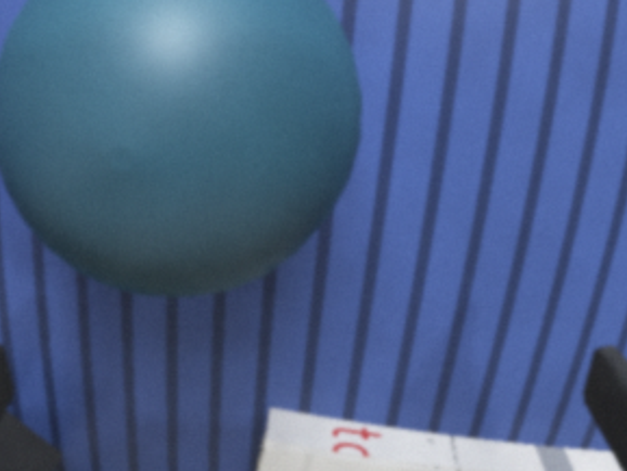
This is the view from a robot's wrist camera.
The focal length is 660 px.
sensor-to-spot at (361, 265) distance	163 millimetres
depth to the ball at (176, 111)	84 millimetres
the spot at (491, 107) camera range	148 millimetres
camera-nearest of the spot at (378, 215) and the spot at (187, 463)	the spot at (378, 215)
